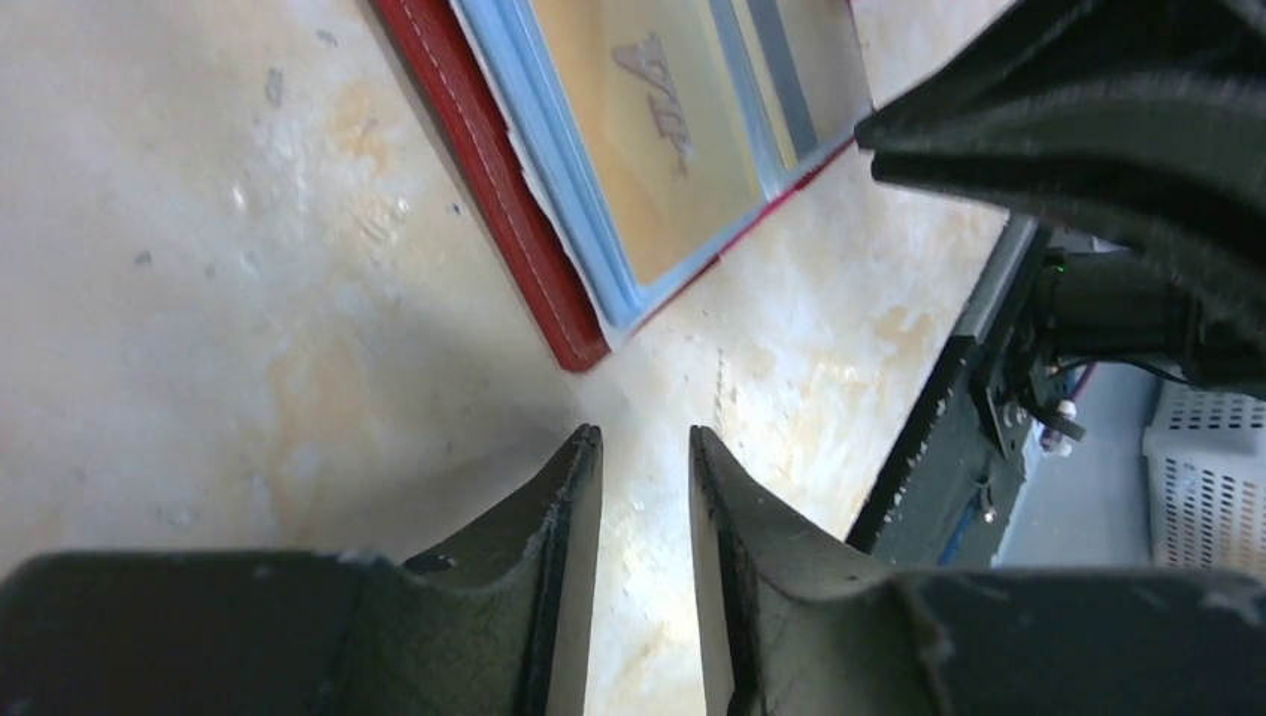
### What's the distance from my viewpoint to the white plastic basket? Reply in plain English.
The z-distance from the camera to the white plastic basket is 574 mm.

